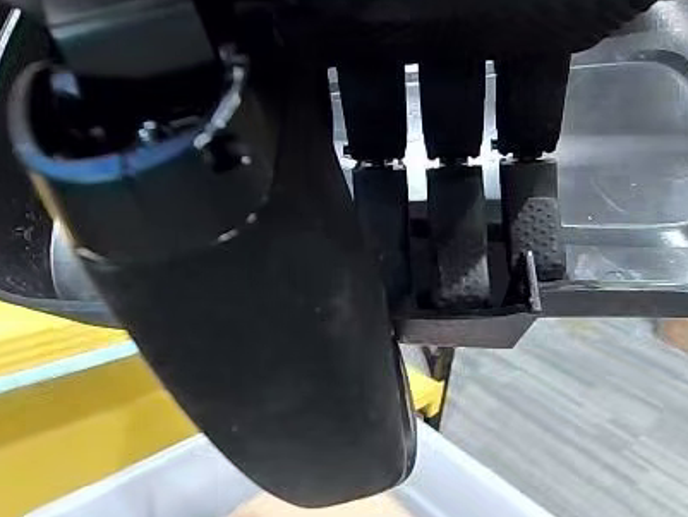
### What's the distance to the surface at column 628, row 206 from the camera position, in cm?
14.2 centimeters

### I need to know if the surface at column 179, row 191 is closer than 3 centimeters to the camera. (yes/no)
no

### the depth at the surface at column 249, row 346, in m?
0.072 meters

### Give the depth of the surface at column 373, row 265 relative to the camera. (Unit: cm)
8.1 centimeters

